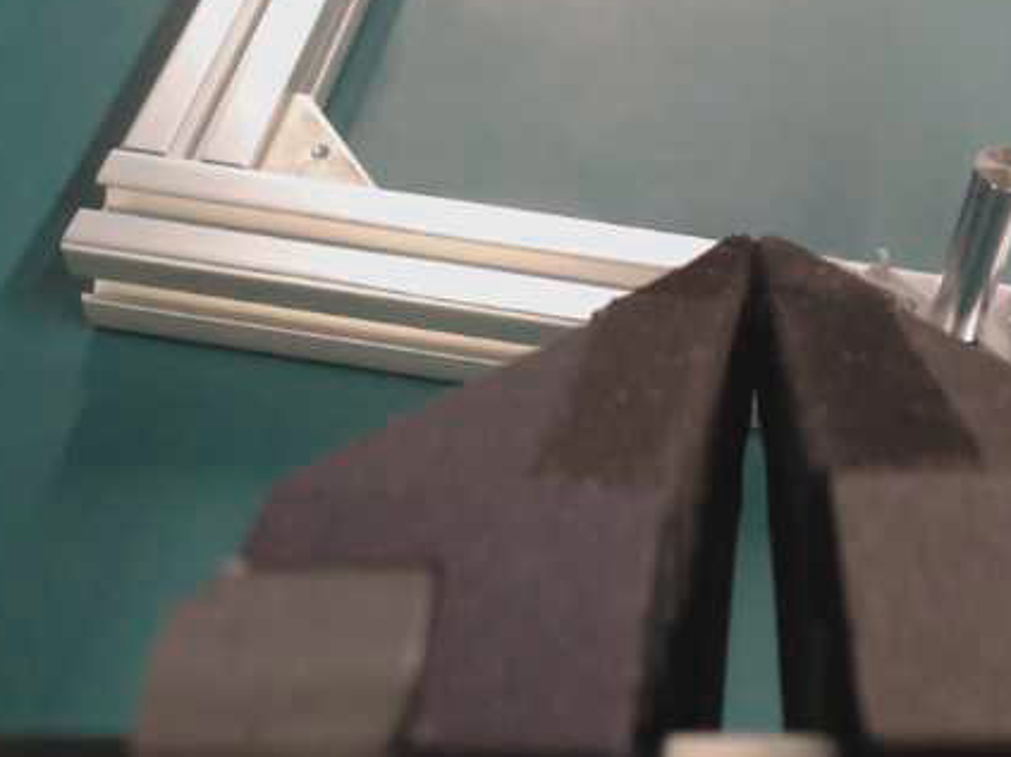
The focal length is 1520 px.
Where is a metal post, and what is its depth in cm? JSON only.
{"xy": [1005, 175], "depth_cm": 30.4}
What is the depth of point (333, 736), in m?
0.066
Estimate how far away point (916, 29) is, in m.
0.441
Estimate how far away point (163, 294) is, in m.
0.343
